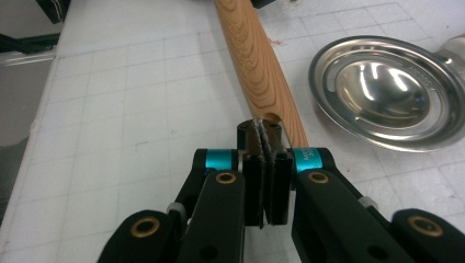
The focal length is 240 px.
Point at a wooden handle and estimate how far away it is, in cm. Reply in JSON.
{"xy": [260, 75], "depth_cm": 11.0}
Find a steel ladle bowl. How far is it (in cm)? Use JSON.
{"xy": [388, 90], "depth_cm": 11.5}
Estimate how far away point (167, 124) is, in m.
0.126
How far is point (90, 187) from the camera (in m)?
0.110
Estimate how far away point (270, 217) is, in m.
0.078
